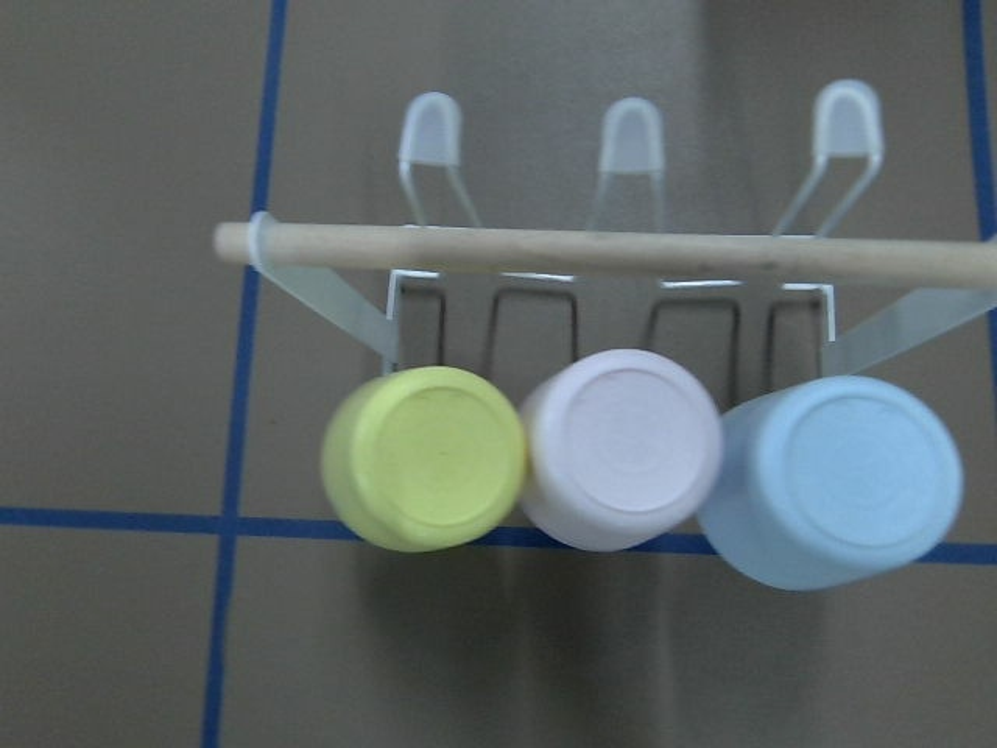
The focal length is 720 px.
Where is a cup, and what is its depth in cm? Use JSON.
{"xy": [838, 486], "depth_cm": 20.8}
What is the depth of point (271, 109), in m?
0.434
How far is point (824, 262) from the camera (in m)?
0.205
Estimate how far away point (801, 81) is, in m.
0.396
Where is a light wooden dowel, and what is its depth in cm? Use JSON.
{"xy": [371, 248], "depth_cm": 22.3}
